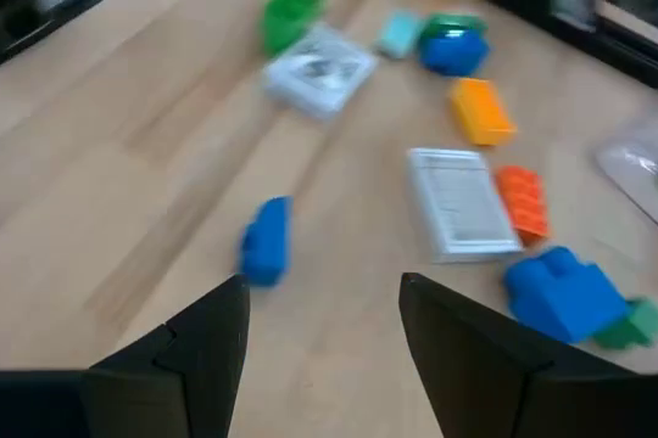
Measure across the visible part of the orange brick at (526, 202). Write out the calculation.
True size ≈ 6.6 cm
Opposite edges: (510, 165), (542, 239)
Size in pixels = sqrt((542 - 510)^2 + (239 - 165)^2) = 81 px
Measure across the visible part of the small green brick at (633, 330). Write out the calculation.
True size ≈ 4.0 cm
Opposite edges: (616, 348), (657, 307)
Size in pixels = sqrt((657 - 616)^2 + (348 - 307)^2) = 58 px
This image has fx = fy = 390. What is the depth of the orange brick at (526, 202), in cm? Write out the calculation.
Distance = focal length * true size / size in pixels = 390 * 6.6 / 81 = 31.8 cm
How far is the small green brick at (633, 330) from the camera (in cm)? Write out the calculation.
Distance = focal length * true size / size in pixels = 390 * 4.0 / 58 = 26.9 cm
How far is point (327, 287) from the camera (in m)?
0.255
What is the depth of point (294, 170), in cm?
29.3
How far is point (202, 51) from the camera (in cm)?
32.7
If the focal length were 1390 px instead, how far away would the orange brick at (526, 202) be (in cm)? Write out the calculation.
Distance = focal length * true size / size in pixels = 1390 * 6.6 / 81 = 113.3 cm
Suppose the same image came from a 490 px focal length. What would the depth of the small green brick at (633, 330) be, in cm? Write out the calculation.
Distance = focal length * true size / size in pixels = 490 * 4.0 / 58 = 33.8 cm
